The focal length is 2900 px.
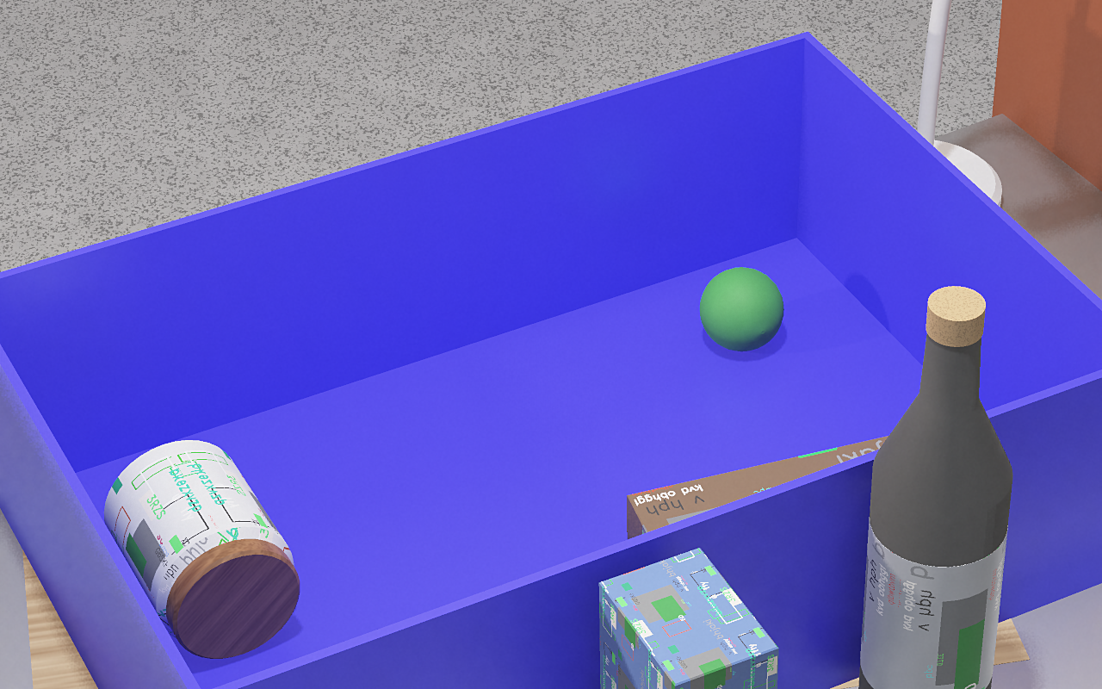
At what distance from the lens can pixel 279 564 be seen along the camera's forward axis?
170.8cm

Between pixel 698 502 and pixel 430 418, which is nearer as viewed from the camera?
pixel 698 502

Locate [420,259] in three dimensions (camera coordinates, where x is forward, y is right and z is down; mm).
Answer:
(1912, -86, -56)

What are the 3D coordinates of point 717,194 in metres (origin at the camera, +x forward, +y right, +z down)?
(2.003, 0.115, -0.104)

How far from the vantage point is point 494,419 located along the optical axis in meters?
1.911

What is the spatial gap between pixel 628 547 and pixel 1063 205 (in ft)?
2.154

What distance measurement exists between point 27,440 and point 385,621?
244 millimetres

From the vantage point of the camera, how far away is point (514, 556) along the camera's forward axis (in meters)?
1.806

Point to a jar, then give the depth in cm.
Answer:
(202, 549), 169.6 cm

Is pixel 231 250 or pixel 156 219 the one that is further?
pixel 156 219

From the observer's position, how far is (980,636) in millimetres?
1619

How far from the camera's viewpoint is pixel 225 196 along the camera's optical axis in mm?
3213

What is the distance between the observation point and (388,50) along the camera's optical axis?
11.292ft

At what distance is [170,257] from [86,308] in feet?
0.200

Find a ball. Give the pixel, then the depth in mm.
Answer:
(741, 309), 1925 mm

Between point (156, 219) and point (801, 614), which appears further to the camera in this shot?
point (156, 219)

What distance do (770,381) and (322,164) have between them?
4.592ft

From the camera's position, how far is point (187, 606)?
1.693m

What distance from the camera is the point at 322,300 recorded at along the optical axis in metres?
1.892
